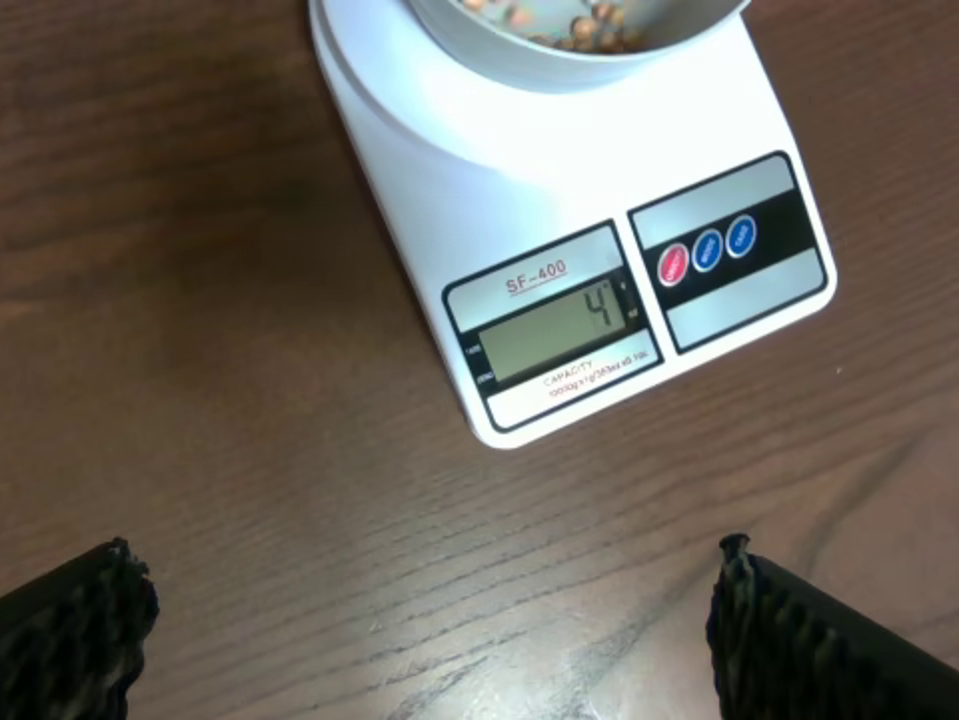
Question: Does reaching the scale at pixel (602,211) mean moving the hand left or right?
Answer: Right

Question: Compute the distance along the gripper's forward axis from the finger tips to the scale at pixel (602,211). (in cm)
Answer: 15.9 centimeters

Question: in my own camera frame should I move up or down so I'm pointing straight at the scale at pixel (602,211)
Answer: Up

